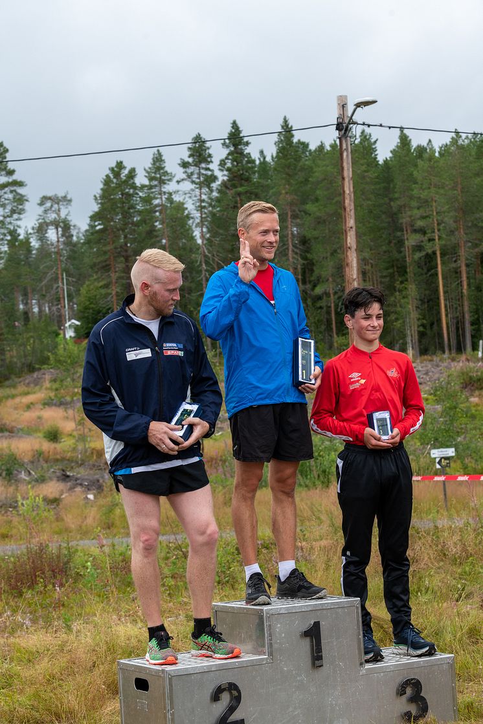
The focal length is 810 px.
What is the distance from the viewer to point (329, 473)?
644 inches

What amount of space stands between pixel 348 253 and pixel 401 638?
30.1 feet

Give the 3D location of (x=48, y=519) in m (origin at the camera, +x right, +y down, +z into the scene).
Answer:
(-3.99, 3.25, 16.77)

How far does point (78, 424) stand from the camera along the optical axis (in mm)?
33438

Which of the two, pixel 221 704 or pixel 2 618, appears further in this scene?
pixel 2 618

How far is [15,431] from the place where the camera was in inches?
1529

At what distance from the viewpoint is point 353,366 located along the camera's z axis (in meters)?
5.13

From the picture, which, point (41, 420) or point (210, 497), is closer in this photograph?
point (210, 497)

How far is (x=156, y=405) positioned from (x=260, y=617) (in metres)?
1.29

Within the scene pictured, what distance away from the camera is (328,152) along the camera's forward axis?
2229 inches

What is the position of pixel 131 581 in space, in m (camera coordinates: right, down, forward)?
(-1.28, 2.54, 9.39)

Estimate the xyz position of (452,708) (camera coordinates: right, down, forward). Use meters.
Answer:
(1.29, 2.11, 4.95)

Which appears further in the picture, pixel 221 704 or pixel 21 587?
pixel 21 587

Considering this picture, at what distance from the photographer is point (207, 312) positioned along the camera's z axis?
4.73 meters

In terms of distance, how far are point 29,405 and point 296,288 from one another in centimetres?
4892

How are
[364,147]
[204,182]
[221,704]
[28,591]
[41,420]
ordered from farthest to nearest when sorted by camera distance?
[364,147], [204,182], [41,420], [28,591], [221,704]

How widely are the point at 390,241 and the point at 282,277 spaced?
5899 cm

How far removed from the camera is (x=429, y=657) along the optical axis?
16.1 feet

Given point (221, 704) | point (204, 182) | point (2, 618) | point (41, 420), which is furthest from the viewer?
point (204, 182)

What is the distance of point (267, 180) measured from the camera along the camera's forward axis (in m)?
67.9

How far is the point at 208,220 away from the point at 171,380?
163 feet

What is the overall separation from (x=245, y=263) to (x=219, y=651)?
7.00ft

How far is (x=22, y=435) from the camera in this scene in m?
36.9
